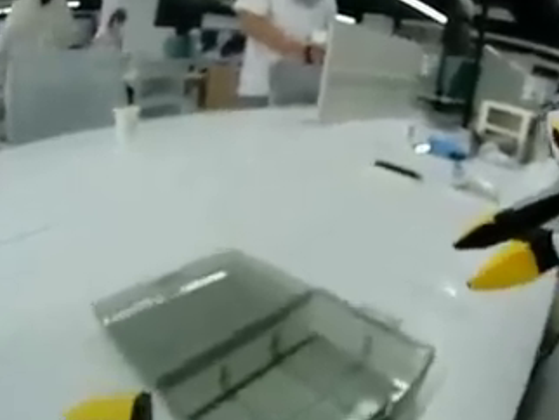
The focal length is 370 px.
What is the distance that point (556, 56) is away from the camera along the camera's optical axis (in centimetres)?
392.2

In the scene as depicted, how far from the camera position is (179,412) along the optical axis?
0.22 meters

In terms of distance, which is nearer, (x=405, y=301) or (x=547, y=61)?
(x=405, y=301)

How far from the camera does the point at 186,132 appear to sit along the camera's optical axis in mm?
983

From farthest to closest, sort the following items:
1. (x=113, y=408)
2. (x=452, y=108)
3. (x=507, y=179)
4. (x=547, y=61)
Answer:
(x=547, y=61)
(x=452, y=108)
(x=507, y=179)
(x=113, y=408)

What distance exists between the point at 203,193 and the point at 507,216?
1.504 ft

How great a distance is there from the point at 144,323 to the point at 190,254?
0.512 feet

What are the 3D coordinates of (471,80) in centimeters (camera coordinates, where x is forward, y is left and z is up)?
(190.7, -110.9, 80.8)

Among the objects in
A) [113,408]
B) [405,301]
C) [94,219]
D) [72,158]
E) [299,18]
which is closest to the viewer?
[113,408]

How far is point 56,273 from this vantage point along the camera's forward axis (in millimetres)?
371

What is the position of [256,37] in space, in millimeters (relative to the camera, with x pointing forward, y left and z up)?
(1475, 130, 740)

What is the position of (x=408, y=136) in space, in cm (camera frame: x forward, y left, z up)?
(121.2, -44.1, 26.3)

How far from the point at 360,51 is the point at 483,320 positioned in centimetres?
113.6

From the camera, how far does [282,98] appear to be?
1618mm

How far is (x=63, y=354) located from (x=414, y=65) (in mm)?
1665

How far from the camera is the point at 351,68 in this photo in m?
1.23

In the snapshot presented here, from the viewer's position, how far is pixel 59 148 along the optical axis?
83.0 cm

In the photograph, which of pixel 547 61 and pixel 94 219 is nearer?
pixel 94 219

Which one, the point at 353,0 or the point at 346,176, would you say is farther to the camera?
the point at 353,0

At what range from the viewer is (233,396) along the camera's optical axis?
0.821 ft

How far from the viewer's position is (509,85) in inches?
173.19

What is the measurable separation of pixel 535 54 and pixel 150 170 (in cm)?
559.8

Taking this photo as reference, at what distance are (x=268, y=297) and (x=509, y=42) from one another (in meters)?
5.68
